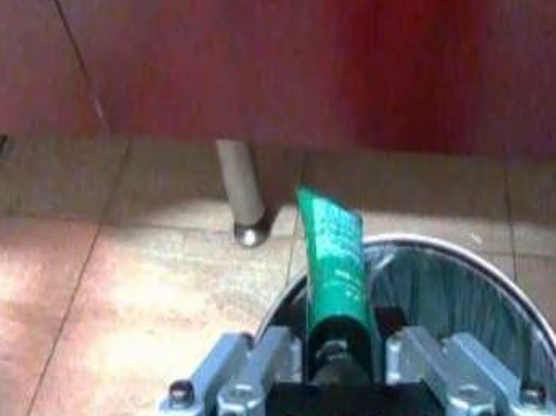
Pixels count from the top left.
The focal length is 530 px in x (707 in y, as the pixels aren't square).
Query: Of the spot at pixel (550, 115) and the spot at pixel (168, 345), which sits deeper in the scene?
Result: The spot at pixel (168, 345)
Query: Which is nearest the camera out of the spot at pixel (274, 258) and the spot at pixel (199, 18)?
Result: The spot at pixel (199, 18)
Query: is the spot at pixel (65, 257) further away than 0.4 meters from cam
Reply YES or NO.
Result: YES
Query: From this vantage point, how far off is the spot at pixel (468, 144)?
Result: 0.509 meters
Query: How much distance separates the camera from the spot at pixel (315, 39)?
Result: 0.471 meters
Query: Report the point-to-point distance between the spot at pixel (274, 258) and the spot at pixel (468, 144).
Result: 0.312 meters
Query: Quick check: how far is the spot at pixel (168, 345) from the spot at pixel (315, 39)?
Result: 0.380 meters
